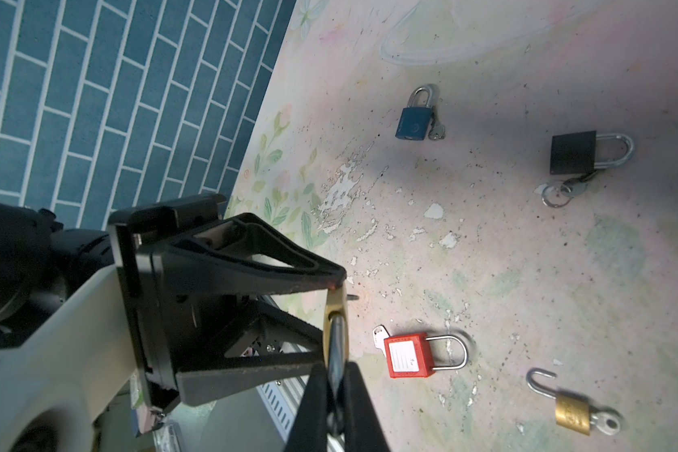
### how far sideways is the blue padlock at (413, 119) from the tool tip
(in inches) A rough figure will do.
Best guess: 4 in right.

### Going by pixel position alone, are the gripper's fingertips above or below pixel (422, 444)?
In the image, the gripper's fingertips are above pixel (422, 444).

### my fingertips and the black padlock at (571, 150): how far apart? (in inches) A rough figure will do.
I estimate 10 in.

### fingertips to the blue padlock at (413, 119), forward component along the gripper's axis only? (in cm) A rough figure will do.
The blue padlock at (413, 119) is 29 cm ahead.

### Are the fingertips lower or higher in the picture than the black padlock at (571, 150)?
In the picture, the fingertips appear lower than the black padlock at (571, 150).

